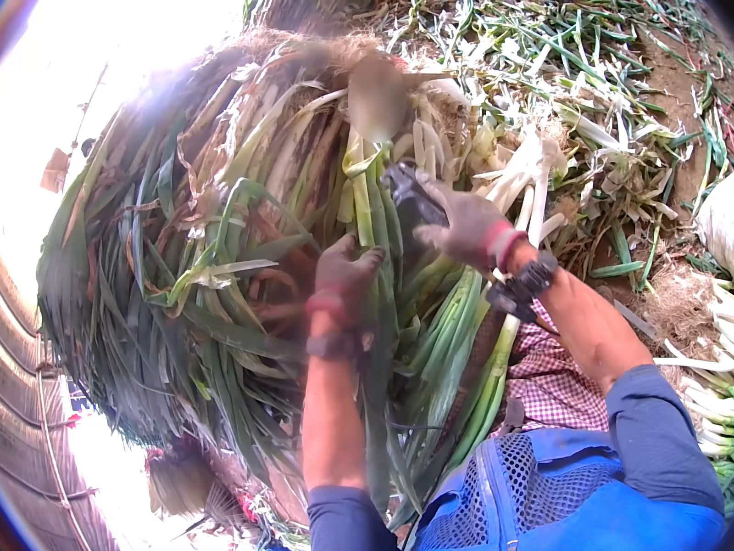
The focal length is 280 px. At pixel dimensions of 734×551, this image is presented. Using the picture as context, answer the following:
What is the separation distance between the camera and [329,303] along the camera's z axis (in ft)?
1.10

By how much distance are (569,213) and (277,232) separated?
562 mm

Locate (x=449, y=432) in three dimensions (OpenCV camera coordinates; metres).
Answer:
(0.135, 0.262, 0.403)

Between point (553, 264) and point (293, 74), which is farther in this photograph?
point (293, 74)

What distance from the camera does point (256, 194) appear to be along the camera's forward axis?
1.187 feet

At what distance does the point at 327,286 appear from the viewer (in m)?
0.34

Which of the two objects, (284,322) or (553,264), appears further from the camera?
(284,322)

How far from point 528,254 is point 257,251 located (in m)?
0.40

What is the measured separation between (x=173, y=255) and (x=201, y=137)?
0.736 ft

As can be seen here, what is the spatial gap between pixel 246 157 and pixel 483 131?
1.439 feet

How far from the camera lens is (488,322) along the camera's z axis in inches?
17.44

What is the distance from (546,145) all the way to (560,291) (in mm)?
356

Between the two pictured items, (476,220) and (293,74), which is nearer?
(476,220)

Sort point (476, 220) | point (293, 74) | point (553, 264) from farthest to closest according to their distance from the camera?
point (293, 74) > point (476, 220) > point (553, 264)

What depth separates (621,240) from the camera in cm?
58.6

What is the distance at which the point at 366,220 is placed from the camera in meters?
0.42

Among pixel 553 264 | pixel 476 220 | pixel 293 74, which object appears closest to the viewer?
pixel 553 264

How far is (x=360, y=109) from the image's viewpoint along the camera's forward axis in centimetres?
43.3

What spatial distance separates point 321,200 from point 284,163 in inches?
4.37

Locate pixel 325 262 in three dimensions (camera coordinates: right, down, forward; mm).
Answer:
(-55, -18, 371)

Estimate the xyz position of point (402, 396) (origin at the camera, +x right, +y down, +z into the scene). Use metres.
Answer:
(0.060, 0.212, 0.457)

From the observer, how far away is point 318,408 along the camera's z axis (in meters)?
0.30

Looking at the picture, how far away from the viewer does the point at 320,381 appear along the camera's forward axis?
0.32 metres
